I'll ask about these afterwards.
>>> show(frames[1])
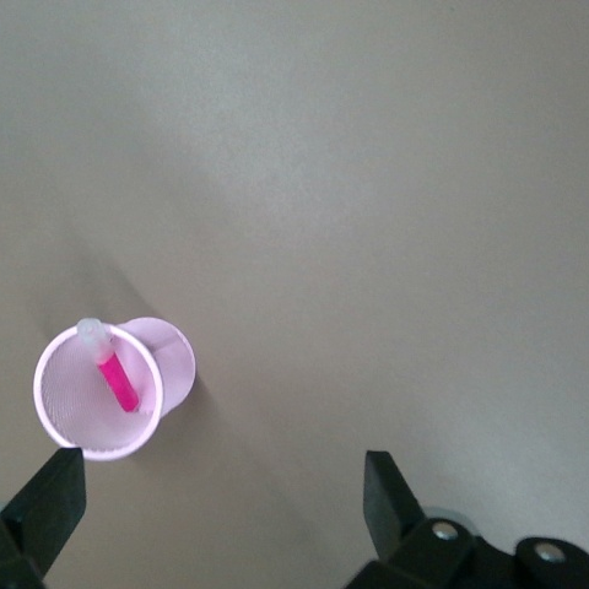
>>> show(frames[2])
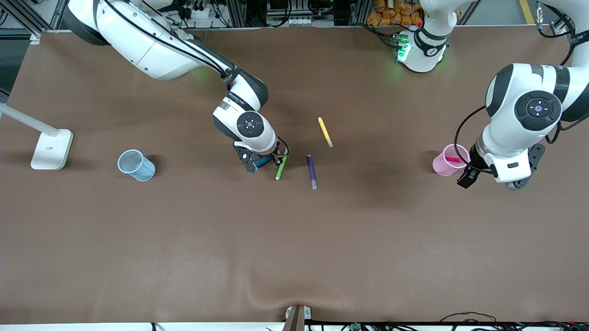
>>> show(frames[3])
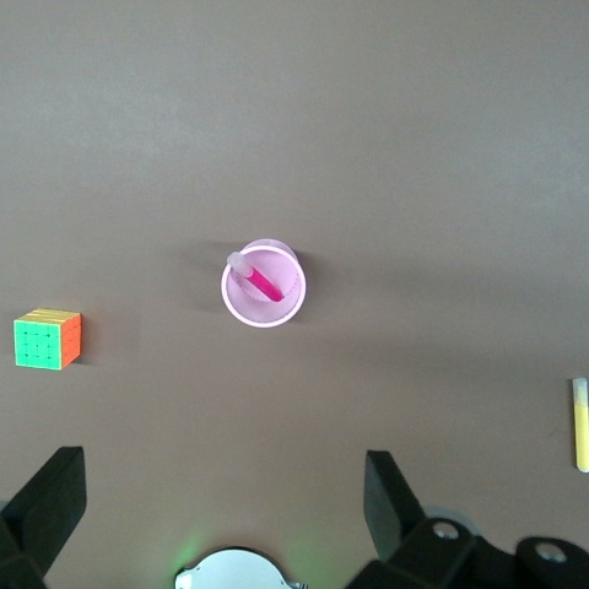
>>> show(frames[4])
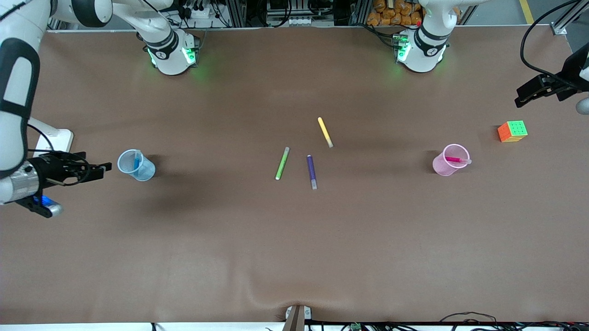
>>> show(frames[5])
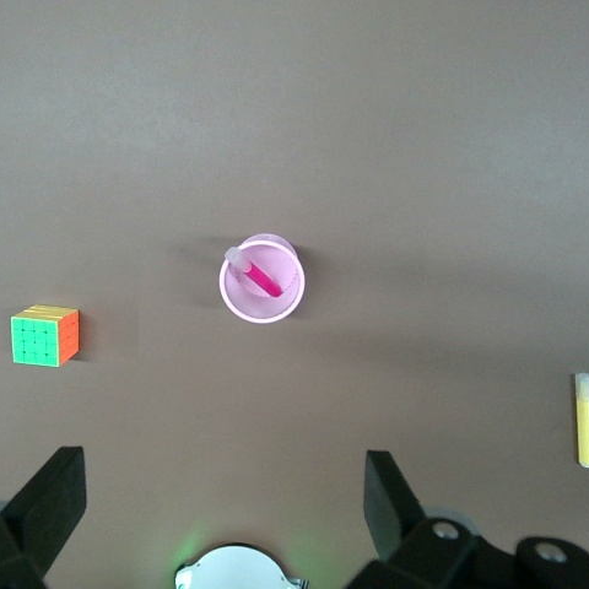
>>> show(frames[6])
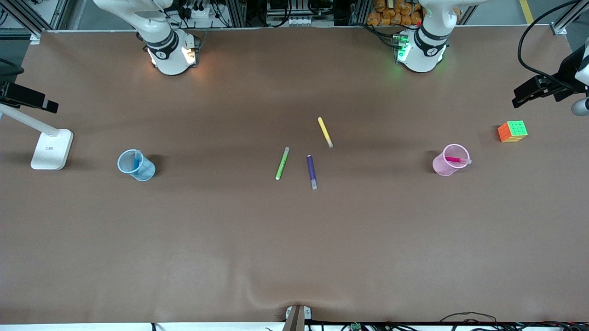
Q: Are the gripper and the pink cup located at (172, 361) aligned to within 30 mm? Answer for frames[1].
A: No
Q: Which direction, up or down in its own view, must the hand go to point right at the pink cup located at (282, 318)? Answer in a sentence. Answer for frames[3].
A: Camera frame says up.
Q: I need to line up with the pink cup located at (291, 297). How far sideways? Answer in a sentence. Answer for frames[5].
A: I'd say 50 mm right.
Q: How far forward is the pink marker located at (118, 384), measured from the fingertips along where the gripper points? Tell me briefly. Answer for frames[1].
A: About 186 mm.
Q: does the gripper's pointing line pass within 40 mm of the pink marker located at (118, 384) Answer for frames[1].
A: No
